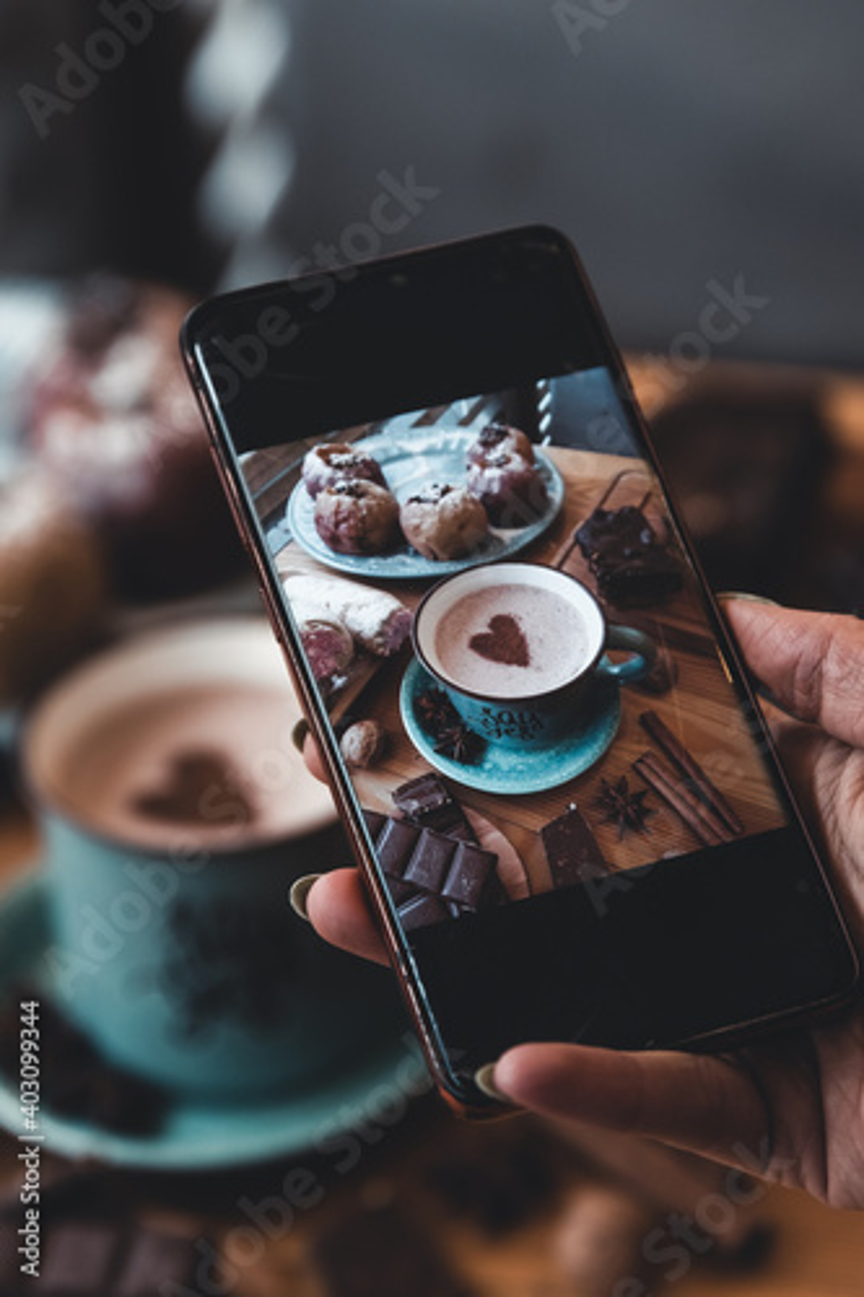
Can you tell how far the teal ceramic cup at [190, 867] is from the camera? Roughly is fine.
0.40 meters
